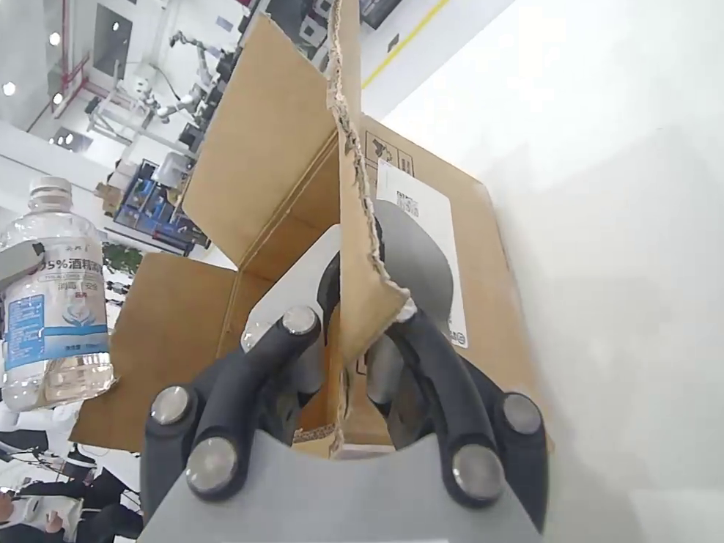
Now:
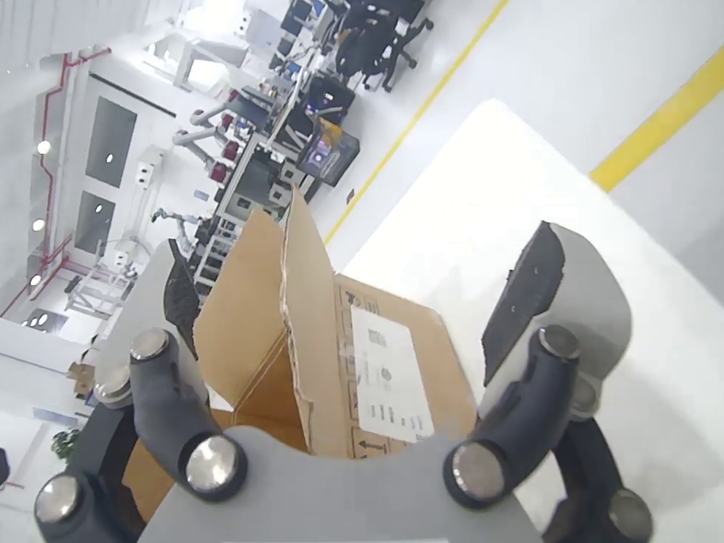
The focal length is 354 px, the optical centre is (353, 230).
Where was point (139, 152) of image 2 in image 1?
out of view
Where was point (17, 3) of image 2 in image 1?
out of view
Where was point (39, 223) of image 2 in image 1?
[56, 37]
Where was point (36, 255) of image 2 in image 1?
[55, 72]
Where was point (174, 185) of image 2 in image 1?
[194, 5]
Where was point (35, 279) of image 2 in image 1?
[57, 98]
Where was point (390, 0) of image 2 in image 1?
out of view
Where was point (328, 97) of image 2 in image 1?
out of view
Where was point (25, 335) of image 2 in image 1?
[53, 153]
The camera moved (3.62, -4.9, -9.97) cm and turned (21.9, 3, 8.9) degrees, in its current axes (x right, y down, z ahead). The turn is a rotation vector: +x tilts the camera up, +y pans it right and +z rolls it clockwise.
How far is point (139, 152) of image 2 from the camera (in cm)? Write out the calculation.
Match in image 1: out of view, so can't triangulate
Depth by eye ≈ 554.0 cm
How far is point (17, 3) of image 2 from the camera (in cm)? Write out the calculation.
Match in image 1: out of view, so can't triangulate
Depth by eye ≈ 350.3 cm
